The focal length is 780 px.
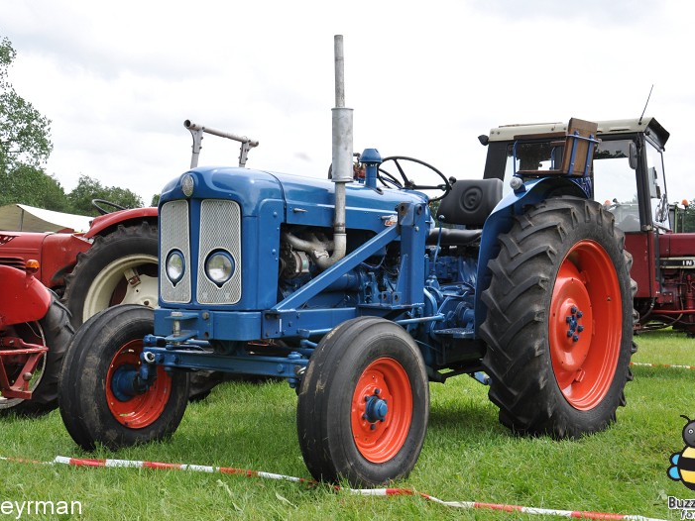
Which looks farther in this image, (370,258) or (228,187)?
(370,258)

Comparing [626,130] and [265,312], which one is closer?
[265,312]

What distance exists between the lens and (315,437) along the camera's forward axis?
3.09m

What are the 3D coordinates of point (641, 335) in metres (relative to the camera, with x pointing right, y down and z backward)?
(4.22, 1.07, -11.20)

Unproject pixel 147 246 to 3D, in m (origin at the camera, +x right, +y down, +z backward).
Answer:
(-1.45, -0.10, -5.64)

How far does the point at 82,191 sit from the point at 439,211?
63403mm

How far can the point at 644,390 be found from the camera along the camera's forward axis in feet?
19.8

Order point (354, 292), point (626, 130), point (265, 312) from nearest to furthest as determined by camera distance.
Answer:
point (265, 312) → point (354, 292) → point (626, 130)

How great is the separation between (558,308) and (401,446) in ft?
4.74

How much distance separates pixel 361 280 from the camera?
420cm

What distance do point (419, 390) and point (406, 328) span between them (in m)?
0.74

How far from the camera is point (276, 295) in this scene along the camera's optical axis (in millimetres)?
3656

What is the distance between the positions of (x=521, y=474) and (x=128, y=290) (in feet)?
11.5

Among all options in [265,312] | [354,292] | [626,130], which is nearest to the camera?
[265,312]

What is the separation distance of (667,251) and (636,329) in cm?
95

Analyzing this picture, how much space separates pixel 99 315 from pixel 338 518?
1.80 meters

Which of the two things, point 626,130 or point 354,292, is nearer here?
point 354,292

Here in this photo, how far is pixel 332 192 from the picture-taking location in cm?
407

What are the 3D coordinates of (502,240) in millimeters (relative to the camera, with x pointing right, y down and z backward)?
(851, -112, -4298)

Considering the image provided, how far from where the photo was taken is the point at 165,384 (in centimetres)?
417

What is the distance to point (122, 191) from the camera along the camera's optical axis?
198ft

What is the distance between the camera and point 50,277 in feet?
21.8

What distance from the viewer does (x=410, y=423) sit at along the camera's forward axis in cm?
351
